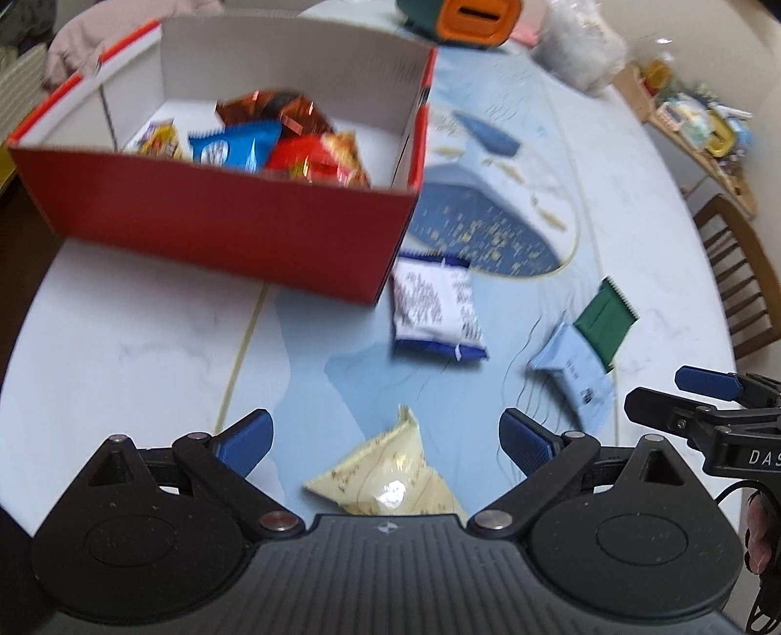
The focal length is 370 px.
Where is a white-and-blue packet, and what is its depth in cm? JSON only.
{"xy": [434, 312], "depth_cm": 23.0}
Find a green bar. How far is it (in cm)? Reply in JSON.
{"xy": [606, 320], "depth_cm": 27.3}
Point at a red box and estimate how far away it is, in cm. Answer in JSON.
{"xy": [219, 229], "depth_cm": 17.9}
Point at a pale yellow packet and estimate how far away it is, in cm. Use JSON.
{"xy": [390, 476], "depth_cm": 16.3}
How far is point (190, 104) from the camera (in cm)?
29.3
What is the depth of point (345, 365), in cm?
22.1
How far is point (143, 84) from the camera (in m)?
0.24
